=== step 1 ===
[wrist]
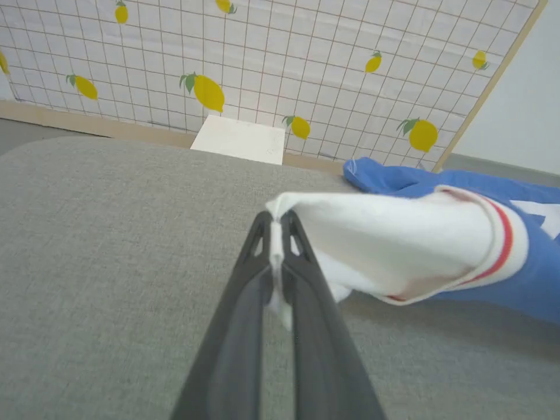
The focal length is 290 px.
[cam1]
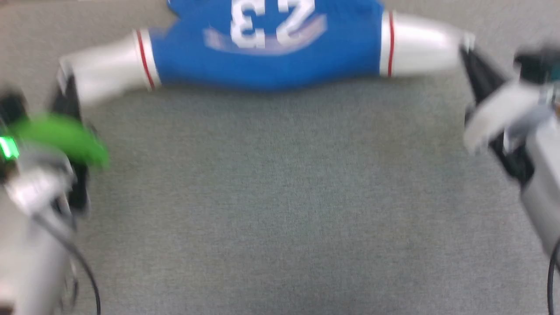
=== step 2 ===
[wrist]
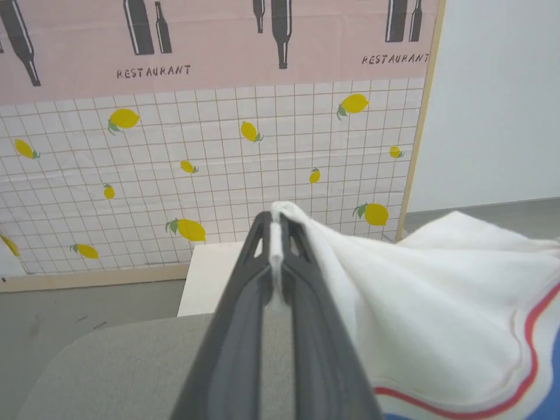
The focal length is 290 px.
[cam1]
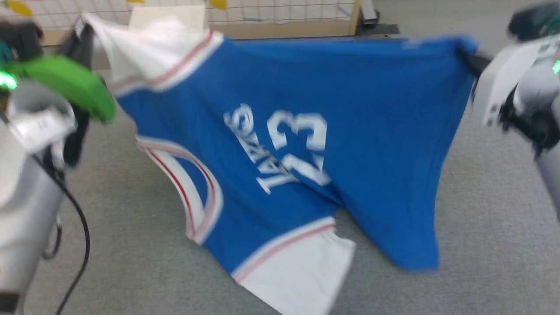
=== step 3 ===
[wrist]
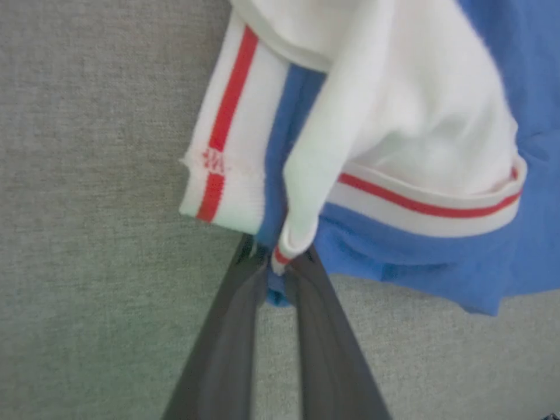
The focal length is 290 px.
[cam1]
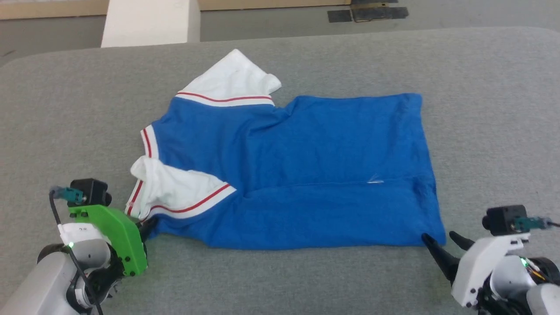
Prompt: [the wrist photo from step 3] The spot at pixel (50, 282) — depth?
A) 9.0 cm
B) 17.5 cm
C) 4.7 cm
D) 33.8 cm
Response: A

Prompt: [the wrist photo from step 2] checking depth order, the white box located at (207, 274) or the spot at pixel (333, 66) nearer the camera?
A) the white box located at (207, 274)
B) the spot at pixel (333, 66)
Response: B

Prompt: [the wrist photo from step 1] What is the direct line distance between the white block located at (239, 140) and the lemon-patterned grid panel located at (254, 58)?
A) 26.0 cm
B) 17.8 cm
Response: B

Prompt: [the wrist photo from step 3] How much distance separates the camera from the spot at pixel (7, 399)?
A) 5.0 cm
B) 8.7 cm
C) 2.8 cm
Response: B

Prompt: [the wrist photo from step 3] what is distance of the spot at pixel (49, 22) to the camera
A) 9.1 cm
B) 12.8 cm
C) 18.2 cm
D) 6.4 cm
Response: A

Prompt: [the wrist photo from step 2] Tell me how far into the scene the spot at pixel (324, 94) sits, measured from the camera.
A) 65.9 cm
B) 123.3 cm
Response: A

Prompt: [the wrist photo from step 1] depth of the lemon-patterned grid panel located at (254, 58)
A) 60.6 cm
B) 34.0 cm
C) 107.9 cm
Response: A

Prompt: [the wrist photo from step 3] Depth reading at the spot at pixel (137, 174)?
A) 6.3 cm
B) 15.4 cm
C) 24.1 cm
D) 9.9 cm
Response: D

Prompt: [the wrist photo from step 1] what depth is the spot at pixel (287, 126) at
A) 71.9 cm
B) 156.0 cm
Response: A

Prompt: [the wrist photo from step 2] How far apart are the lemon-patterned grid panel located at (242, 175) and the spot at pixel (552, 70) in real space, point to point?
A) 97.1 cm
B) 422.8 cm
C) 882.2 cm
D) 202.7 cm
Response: A

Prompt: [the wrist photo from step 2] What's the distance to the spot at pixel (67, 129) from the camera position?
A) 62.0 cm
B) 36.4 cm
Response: A

